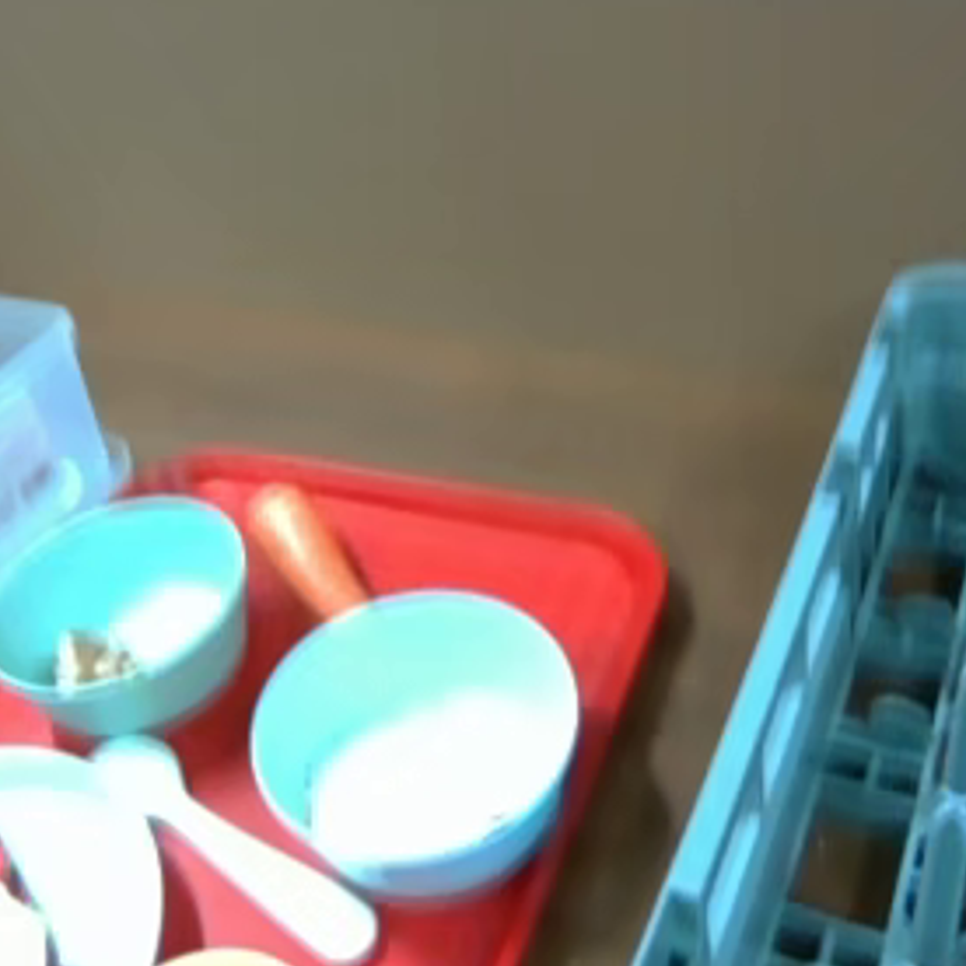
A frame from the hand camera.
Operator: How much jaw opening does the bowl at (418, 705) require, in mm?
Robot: roughly 117 mm
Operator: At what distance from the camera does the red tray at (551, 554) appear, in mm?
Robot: roughly 534 mm
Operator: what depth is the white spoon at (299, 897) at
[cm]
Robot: roughly 40.4 cm
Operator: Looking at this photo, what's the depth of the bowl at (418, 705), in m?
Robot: roughly 0.462 m
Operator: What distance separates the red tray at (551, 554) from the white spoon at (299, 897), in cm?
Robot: roughly 19.7 cm
